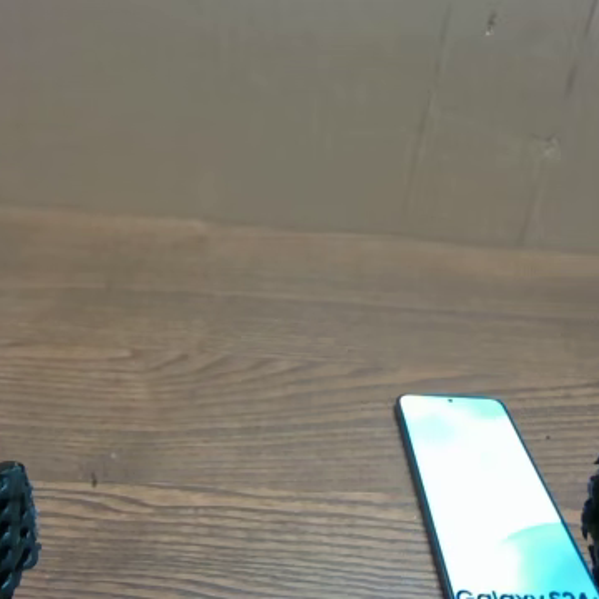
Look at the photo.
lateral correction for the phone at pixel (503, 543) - right
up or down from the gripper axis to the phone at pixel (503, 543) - down
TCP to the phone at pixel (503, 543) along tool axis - 12 cm
